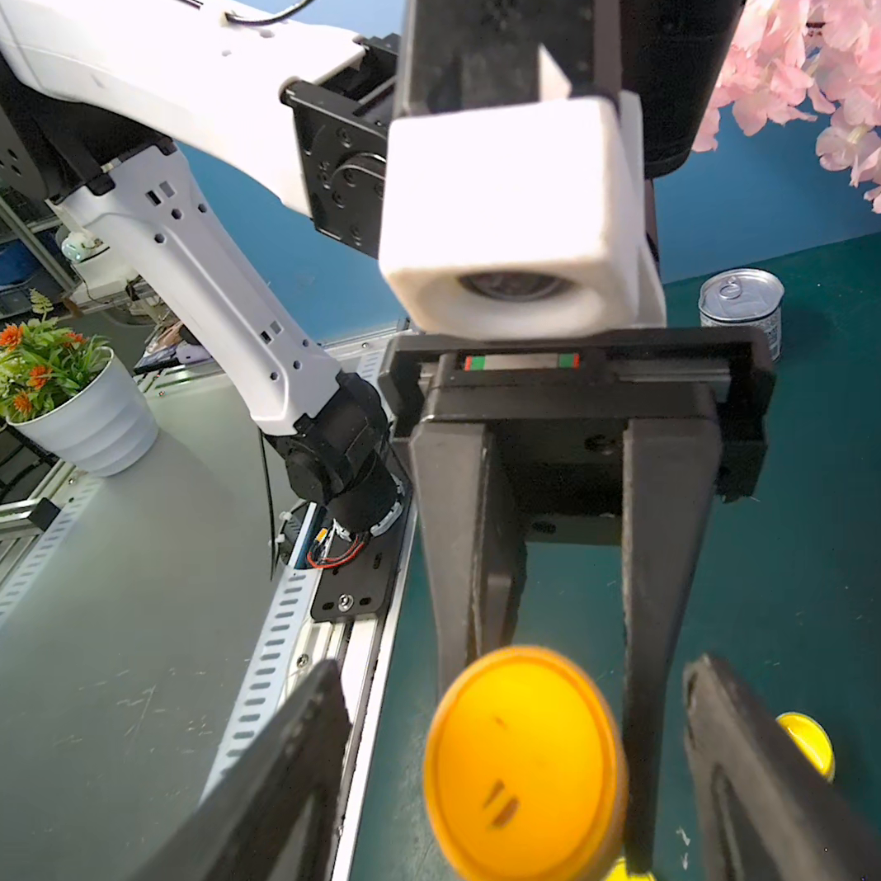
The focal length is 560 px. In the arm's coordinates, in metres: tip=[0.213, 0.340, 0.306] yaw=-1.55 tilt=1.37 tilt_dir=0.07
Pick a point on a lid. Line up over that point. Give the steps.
Lid: pixel (524, 764)
Spot straight below the gripper: (510, 697)
Error right in the image ~ 0.003 m
Error up in the image ~ -0.010 m
Image right, in the arm's axes = (cos(yaw), sin(yaw)) = (cos(-1.55), sin(-1.55)) = (0.021, -1.000)
Image up, in the arm's axes = (-sin(yaw), cos(yaw)) = (1.000, 0.021)
Move = error right * image right + error up * image up = 0.003 * (0.021, -1.000) + (-0.010) * (1.000, 0.021) = (-0.010, -0.003) m
Goal = tip + move = (0.213, 0.340) + (-0.010, -0.003) = (0.203, 0.337) m
Distance to move = sqrt((-0.010)**2 + (-0.003)**2) = 0.010 m
Already lined up (within 0.02 m)? 0.010 < 0.02, so yes
